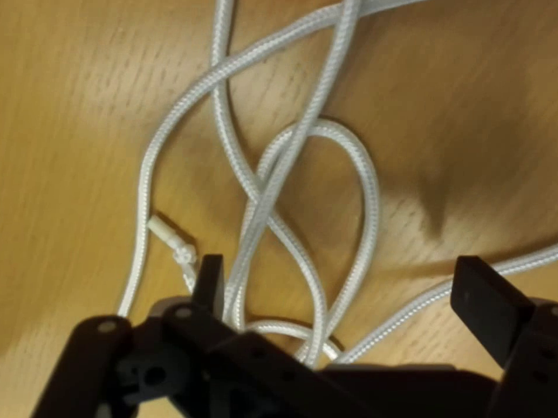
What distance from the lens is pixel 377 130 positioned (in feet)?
0.566

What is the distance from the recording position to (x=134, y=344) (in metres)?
0.107

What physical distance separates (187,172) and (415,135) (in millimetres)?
98

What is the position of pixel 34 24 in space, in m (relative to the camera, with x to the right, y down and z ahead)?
(-0.103, -0.078, 0.176)

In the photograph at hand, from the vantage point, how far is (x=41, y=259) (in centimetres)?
22.4

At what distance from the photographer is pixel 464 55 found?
0.518 feet

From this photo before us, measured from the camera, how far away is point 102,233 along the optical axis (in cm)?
21.2

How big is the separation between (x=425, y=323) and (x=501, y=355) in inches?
2.77

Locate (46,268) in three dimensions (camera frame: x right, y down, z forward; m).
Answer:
(-0.125, 0.032, 0.226)

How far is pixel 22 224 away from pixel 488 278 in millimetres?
215

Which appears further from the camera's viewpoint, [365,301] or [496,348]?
[365,301]

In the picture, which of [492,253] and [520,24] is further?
[492,253]

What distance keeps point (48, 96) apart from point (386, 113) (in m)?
0.146

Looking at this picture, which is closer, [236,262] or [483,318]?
[483,318]

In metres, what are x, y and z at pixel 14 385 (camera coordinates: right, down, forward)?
(-0.169, 0.113, 0.267)

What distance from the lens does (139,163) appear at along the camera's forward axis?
19.4 cm

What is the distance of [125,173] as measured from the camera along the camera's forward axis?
0.197m

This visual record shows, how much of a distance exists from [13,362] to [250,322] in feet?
0.526

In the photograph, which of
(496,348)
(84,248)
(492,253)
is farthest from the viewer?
(84,248)

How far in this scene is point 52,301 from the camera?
23.4cm

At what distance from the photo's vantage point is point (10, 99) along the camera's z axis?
0.191 meters

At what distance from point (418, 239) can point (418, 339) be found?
5.4 centimetres

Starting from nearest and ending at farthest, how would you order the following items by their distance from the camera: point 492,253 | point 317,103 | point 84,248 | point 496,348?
point 496,348
point 317,103
point 492,253
point 84,248
